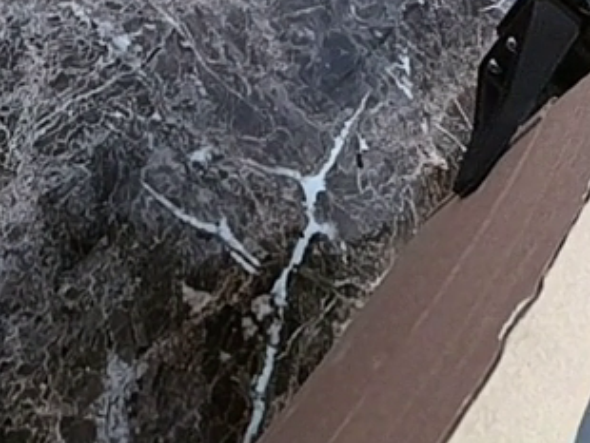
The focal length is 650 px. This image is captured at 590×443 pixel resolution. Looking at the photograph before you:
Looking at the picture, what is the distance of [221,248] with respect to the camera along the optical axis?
0.316m

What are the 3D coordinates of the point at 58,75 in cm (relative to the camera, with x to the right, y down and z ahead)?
(-11.9, -7.7, 31.2)

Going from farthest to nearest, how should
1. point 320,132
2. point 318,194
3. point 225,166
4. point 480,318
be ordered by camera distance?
1. point 320,132
2. point 318,194
3. point 225,166
4. point 480,318

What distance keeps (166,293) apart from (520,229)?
0.169 meters

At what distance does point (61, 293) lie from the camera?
26.3cm

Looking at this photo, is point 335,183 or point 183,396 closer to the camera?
point 183,396

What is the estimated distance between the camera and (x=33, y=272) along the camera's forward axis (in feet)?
0.855

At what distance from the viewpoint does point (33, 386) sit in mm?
239

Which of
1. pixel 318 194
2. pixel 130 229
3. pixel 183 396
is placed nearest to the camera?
pixel 183 396

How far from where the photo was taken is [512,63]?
233 mm

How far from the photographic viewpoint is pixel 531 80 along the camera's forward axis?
225mm

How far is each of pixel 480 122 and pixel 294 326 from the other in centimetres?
13.5

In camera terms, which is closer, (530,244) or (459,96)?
(530,244)

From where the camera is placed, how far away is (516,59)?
23.0 centimetres

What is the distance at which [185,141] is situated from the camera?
1.094 feet

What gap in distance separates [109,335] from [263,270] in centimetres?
8.8

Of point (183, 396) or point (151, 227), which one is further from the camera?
point (151, 227)

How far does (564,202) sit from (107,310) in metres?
0.191

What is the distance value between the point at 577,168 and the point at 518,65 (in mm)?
71

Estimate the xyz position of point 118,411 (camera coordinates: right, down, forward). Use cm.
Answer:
(-7.2, 7.8, 25.3)

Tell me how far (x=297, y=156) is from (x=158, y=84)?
3.44 inches

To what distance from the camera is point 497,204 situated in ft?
0.652

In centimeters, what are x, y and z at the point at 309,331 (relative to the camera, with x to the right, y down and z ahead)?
(0.7, 5.4, 32.0)
